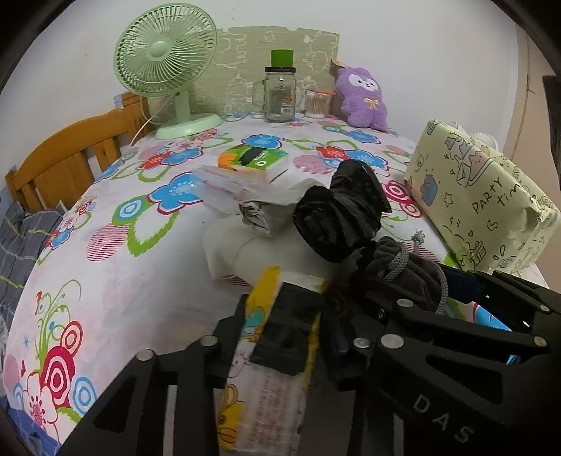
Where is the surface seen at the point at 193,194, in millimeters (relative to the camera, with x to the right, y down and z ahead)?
(-97, -55, 217)

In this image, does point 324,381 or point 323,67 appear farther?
point 323,67

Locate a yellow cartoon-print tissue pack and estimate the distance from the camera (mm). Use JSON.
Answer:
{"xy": [267, 379], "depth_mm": 57}

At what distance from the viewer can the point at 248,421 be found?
0.046 meters

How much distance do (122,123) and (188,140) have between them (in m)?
0.333

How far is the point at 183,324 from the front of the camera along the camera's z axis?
11.6 centimetres

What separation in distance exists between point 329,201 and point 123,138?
2.367ft

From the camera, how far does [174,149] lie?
0.334 m

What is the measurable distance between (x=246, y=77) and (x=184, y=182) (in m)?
0.449

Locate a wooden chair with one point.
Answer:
(63, 158)

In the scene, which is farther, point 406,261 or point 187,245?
point 187,245

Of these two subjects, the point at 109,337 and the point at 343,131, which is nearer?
the point at 109,337

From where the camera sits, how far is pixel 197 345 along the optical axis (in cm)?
7.0

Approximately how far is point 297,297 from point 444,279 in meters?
0.093

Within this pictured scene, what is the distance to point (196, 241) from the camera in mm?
167

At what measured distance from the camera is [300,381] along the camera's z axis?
58mm

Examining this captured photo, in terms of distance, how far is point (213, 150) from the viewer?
1.029 ft

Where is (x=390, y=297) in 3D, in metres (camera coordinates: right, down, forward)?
(0.050, 0.024, 0.089)

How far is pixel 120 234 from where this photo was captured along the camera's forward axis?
17.2 cm

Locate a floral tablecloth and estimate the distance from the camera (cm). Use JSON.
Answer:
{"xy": [105, 281], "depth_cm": 13.2}
